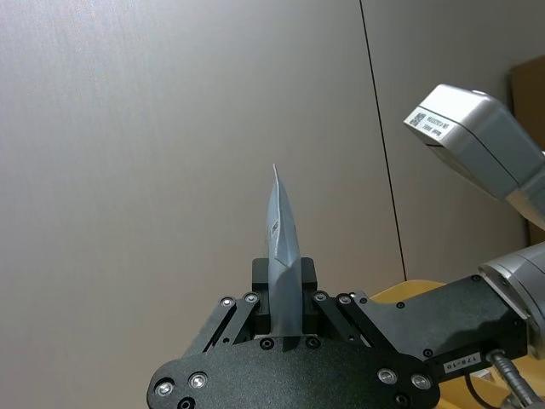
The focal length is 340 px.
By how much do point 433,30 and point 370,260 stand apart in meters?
0.478

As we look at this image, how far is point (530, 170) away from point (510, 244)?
0.836 metres

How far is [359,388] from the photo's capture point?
94mm

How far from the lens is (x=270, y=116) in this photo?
0.498m

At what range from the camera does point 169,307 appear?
42.5 centimetres

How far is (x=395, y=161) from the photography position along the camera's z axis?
0.625 meters

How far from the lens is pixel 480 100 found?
0.402 ft

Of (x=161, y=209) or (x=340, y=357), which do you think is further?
(x=161, y=209)

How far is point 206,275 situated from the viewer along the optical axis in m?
0.449

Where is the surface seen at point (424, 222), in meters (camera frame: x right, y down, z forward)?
(0.304, 0.034, 0.664)

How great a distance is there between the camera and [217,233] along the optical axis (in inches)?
18.00

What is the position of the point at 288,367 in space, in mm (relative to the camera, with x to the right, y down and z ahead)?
(5, 50, 103)

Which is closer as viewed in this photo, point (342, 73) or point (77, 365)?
point (77, 365)

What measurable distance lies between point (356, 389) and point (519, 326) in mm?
135

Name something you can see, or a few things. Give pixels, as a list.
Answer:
- tube (283, 247)

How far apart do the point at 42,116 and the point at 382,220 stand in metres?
0.531

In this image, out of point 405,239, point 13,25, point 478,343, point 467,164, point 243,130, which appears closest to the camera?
point 467,164

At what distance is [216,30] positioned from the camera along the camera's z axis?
45.9 centimetres
